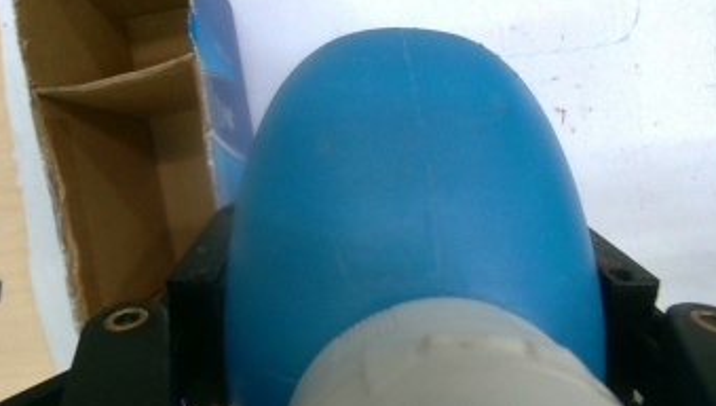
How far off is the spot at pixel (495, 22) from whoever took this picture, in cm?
About 43.1 centimeters

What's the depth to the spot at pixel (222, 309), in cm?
About 7.7 centimeters

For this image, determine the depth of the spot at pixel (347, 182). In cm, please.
About 7.4 centimeters

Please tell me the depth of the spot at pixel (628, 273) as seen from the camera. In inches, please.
About 3.2 inches

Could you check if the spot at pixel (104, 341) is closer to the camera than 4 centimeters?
No

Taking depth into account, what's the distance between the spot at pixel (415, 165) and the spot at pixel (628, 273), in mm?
About 43 millimeters

